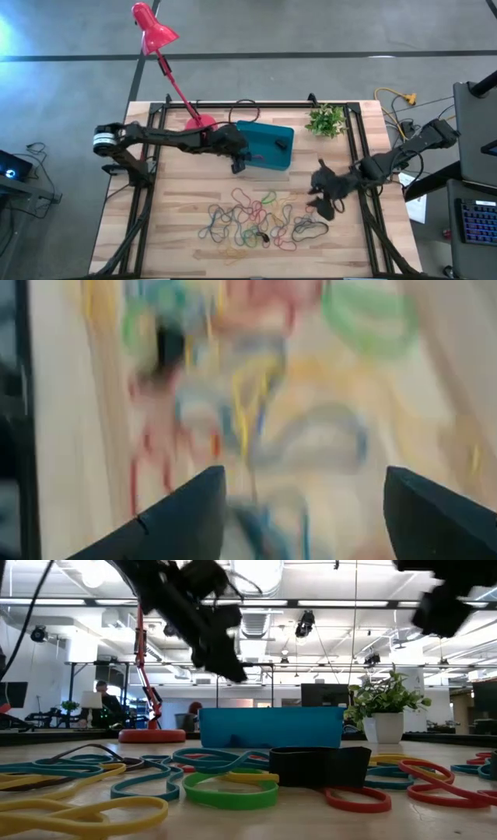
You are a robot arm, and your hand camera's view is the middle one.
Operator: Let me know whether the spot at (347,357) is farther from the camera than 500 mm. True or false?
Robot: false
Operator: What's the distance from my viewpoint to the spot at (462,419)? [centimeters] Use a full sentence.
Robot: Measured from the camera, the spot at (462,419) is 23.0 cm away.
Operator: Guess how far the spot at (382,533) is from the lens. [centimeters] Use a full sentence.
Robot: From the lens, the spot at (382,533) is about 23.3 cm away.
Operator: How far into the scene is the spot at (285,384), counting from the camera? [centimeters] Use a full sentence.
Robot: From where the picture was taken, the spot at (285,384) is about 28.1 cm away.
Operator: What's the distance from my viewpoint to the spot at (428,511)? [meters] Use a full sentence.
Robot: Measured from the camera, the spot at (428,511) is 0.081 m away.
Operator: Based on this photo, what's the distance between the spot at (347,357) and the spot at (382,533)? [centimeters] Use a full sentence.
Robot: Taking depth into account, the spot at (347,357) and the spot at (382,533) are 11.3 cm apart.
